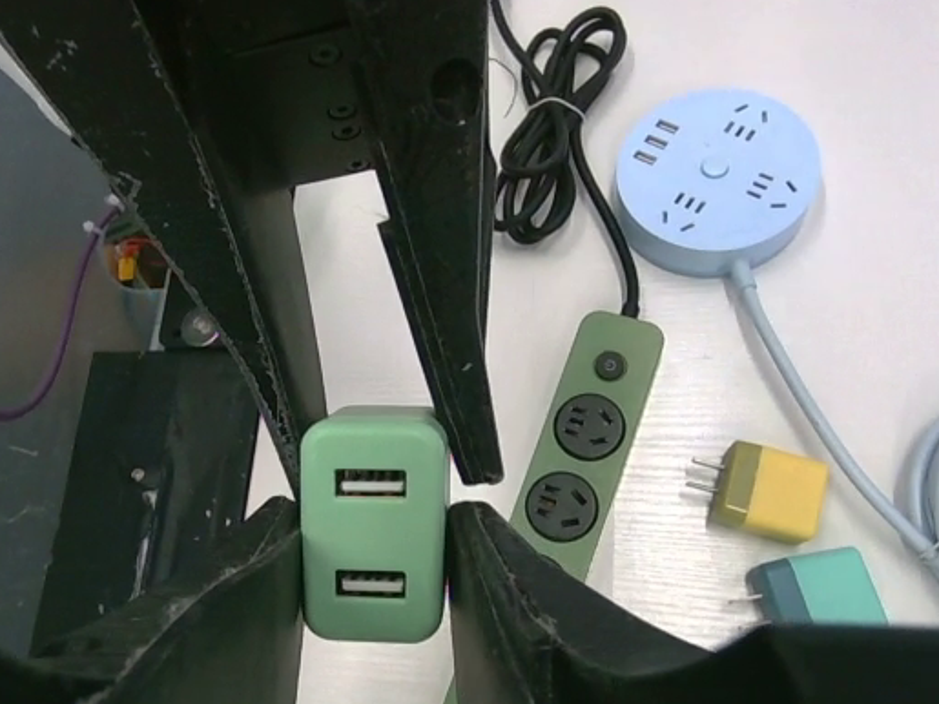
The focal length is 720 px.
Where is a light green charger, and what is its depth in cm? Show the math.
Location: (372, 480)
Edge pixels: (301, 524), (443, 524)
Apparent size = 443 - 301 = 142 px
Actual size: about 2.5 cm
Distance = focal length * actual size / apparent size = 720 * 2.5 / 142 = 12.7 cm
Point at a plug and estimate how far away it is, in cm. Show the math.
Location: (770, 489)
Edge pixels: (747, 529), (767, 448)
Apparent size = sqrt((767 - 747)^2 + (529 - 448)^2) = 83 px
Actual size: about 4.1 cm
Distance = focal length * actual size / apparent size = 720 * 4.1 / 83 = 35.6 cm
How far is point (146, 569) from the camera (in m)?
0.444
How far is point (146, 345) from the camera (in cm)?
49.4
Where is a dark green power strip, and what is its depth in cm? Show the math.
Location: (600, 398)
Edge pixels: (544, 427), (628, 456)
Apparent size = sqrt((628 - 544)^2 + (456 - 427)^2) = 89 px
Actual size: about 4.5 cm
Distance = focal length * actual size / apparent size = 720 * 4.5 / 89 = 36.4 cm
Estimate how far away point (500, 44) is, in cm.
49.1
